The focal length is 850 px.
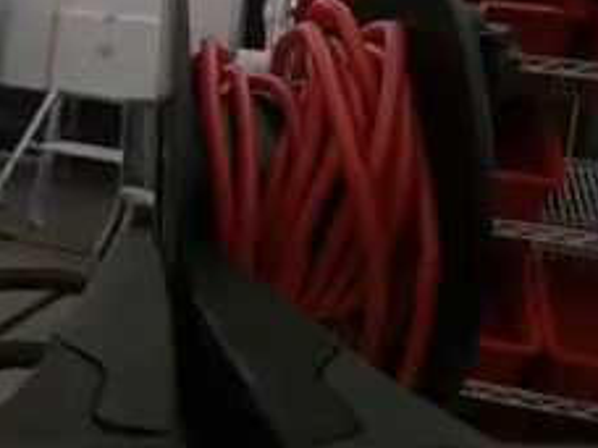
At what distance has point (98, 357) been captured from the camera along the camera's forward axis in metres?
0.07

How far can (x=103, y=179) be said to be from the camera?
5236mm

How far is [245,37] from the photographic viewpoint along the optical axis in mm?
4933

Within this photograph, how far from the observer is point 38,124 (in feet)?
16.52

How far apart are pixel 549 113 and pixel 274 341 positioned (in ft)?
6.32

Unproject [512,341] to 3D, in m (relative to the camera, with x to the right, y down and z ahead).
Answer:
(0.412, 0.231, 1.877)

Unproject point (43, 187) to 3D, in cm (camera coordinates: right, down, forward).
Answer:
(-157.5, -21.5, 508.0)

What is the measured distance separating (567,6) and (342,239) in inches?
73.98

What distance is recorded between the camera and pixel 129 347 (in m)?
0.07

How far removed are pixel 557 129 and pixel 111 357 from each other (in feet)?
6.50

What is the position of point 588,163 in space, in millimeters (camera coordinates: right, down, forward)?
(666, -151, 2202)

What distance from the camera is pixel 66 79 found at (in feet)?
16.18

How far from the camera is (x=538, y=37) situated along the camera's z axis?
5.775 ft

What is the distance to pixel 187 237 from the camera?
10.1 cm

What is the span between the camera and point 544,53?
178.0 centimetres

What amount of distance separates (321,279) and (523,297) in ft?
6.22
